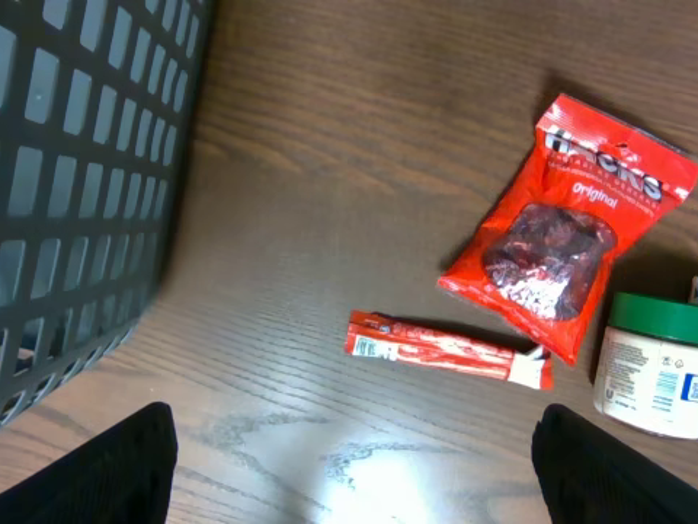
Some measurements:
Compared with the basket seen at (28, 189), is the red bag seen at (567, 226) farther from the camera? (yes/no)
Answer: Yes.
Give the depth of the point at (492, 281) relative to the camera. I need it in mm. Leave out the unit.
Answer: 326
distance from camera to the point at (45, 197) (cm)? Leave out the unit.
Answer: 19.1
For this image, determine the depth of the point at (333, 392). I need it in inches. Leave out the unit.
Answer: 14.4
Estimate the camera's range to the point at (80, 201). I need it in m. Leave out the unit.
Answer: 0.217
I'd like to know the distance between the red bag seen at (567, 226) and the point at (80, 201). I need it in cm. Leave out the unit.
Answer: 29.1
